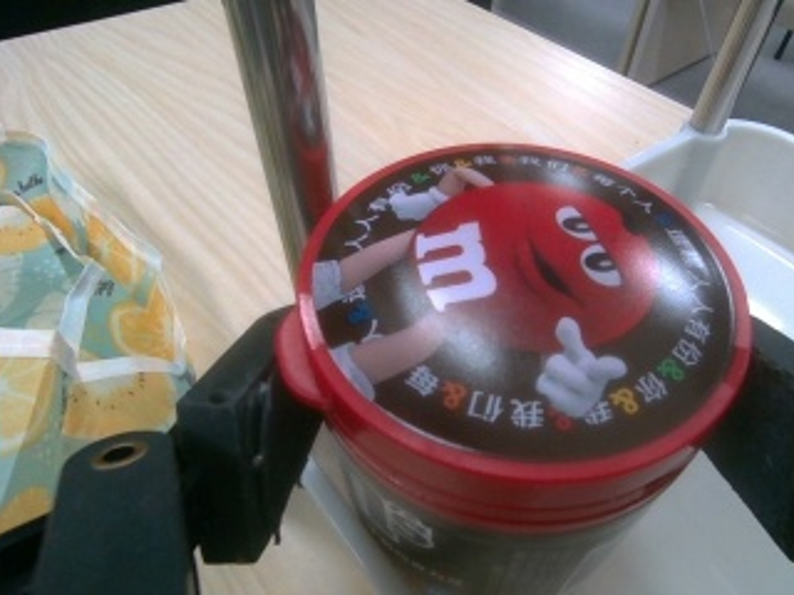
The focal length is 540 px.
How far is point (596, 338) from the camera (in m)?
0.071
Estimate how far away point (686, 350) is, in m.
0.071
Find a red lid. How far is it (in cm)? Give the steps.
Position in the image: (524, 318)
Endpoints: (306, 332), (748, 332)
Size in the image = 748 - 306 = 442 px
Actual size ≈ 6.0 cm
Distance = focal length · actual size / size in the image = 540 · 6.0 / 442 = 7.3 cm
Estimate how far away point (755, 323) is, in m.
0.085
